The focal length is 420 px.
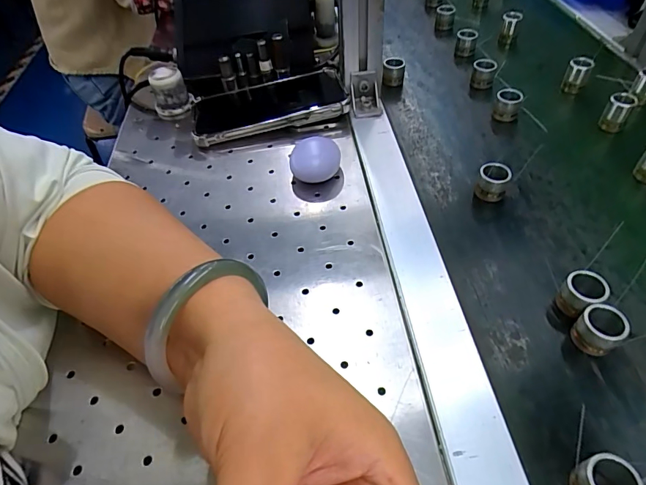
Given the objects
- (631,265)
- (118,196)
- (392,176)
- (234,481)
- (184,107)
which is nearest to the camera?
(234,481)

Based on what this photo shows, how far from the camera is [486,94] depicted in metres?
0.47

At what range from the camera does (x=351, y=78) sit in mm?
431

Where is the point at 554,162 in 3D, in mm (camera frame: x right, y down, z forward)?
(214, -74, 386)

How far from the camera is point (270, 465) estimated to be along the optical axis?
13.3cm

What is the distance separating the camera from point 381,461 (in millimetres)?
146

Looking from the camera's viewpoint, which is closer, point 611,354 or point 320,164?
point 611,354

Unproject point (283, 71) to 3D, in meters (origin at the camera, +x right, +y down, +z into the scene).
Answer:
(-0.044, -0.187, 0.456)

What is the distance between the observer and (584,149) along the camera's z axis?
1.324 ft

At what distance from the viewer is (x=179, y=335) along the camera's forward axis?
0.20 m

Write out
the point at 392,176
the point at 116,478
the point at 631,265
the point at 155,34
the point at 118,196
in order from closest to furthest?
the point at 116,478 < the point at 118,196 < the point at 631,265 < the point at 392,176 < the point at 155,34

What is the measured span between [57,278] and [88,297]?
0.04 metres

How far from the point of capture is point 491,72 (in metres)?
0.46

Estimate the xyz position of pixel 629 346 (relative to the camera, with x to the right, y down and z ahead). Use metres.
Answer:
(0.196, 0.067, 0.267)

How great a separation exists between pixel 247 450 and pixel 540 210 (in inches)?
12.15

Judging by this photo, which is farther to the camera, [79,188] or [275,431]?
[79,188]

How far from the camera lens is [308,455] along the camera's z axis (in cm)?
14.4

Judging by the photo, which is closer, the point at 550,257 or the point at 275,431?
the point at 275,431

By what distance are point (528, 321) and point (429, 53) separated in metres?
0.39

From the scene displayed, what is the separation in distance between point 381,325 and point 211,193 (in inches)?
7.76

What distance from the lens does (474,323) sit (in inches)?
11.17

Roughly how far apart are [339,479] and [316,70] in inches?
16.53

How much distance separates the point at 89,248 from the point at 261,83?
0.30 meters
